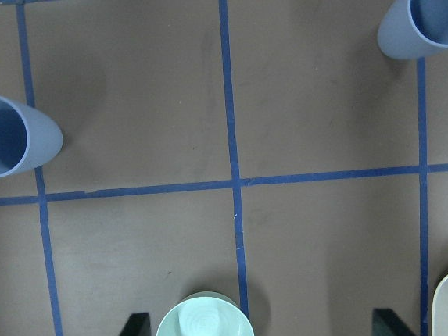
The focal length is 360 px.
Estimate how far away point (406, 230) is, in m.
0.468
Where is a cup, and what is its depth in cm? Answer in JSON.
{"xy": [21, 138], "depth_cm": 44.4}
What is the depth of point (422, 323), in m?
0.483
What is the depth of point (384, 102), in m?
0.449
